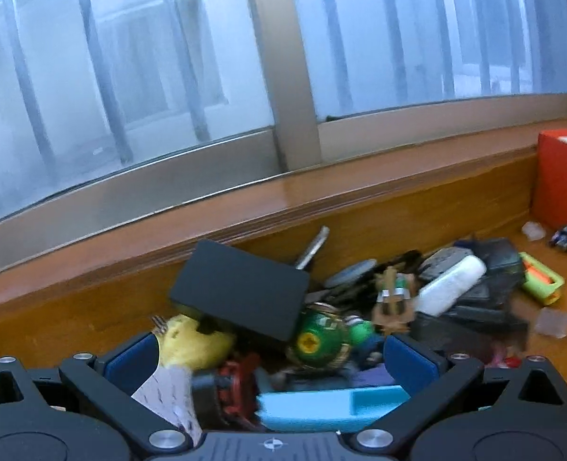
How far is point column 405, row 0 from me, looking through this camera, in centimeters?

about 50.2 centimeters

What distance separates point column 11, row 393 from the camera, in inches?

about 2.6 inches

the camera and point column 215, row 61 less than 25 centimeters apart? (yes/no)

no

